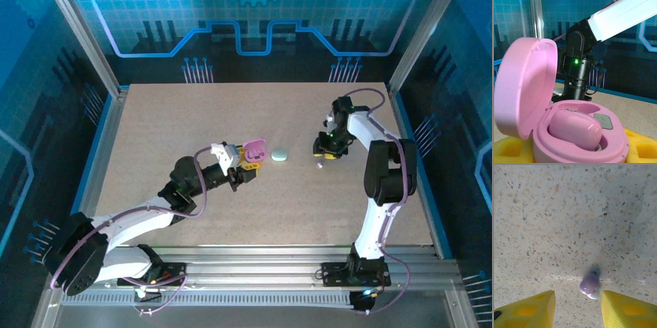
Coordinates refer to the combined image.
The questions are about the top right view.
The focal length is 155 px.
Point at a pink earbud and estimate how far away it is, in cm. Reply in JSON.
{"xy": [575, 129], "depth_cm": 6.3}
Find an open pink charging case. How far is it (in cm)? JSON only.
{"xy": [582, 147], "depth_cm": 6.3}
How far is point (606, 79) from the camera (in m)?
0.74
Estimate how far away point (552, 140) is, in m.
0.06
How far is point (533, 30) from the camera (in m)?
0.79
